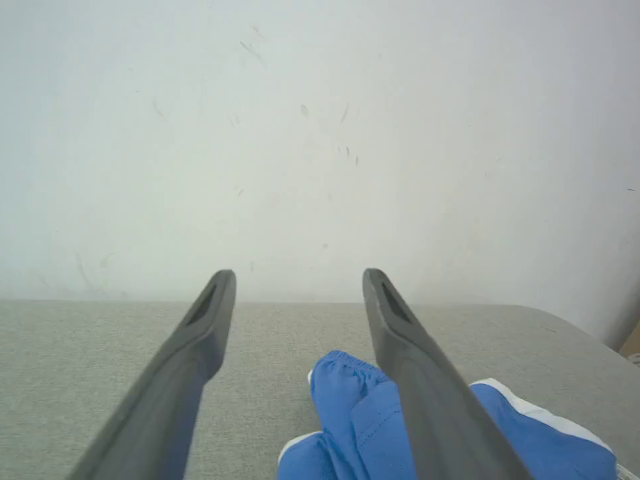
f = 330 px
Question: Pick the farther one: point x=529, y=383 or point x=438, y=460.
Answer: point x=529, y=383

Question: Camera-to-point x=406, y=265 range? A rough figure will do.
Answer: 25 in

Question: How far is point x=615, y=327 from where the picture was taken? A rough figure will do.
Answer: 34 in

